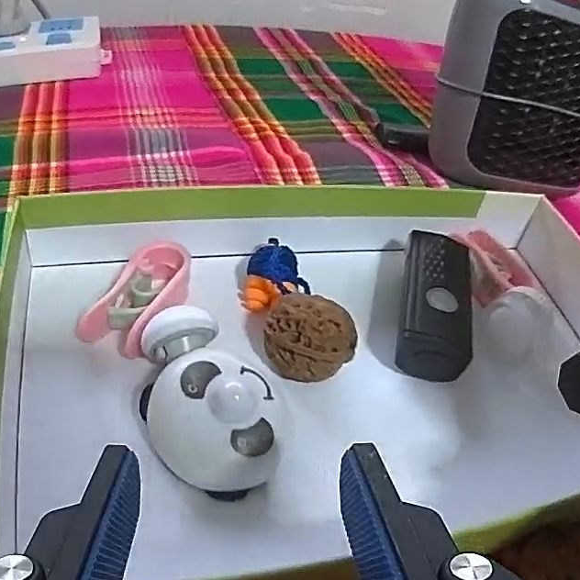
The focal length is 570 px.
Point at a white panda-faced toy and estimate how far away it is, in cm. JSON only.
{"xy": [216, 418], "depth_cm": 15.9}
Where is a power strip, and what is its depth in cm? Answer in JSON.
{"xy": [57, 50], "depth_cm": 34.0}
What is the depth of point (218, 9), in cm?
51.3
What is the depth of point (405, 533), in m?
0.087
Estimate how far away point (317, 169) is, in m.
0.295
